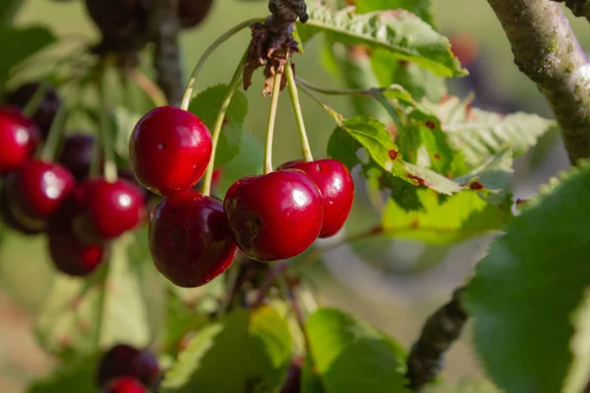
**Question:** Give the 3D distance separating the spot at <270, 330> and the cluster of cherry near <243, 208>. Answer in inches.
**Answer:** ~4.1 inches

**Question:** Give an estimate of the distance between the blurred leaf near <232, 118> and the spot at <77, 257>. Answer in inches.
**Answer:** ~5.4 inches

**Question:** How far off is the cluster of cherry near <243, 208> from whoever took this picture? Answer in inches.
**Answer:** ~10.7 inches

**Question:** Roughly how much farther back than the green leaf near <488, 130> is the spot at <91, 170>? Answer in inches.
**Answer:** ~2.9 inches

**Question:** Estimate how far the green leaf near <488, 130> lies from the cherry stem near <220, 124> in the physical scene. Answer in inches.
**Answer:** ~3.6 inches

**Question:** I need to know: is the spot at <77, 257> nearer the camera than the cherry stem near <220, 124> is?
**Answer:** nope

